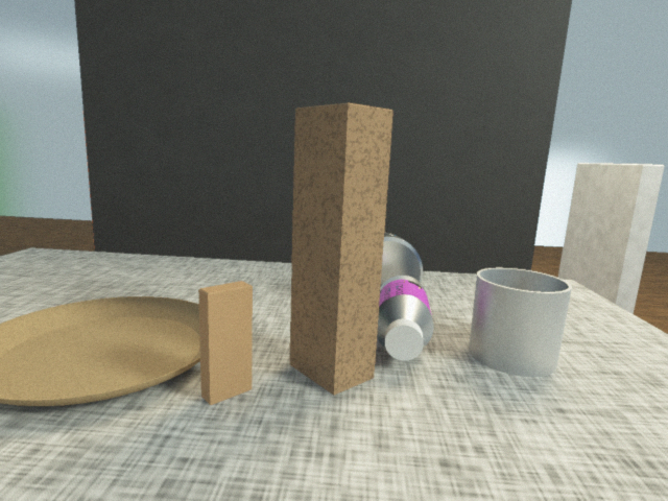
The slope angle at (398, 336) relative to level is 90°.
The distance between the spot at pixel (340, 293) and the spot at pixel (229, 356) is 0.086 metres.
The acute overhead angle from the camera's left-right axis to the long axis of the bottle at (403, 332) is 82°.
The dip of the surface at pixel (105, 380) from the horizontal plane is 0°.
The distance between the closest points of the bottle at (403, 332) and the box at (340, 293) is 0.015 metres.
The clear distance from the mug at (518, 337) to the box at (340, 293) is 0.099 metres.
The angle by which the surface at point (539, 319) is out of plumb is 1°.
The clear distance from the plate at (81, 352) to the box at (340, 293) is 0.057 metres.
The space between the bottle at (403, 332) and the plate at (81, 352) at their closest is 0.128 metres.
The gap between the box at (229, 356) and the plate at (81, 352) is 0.018 metres.
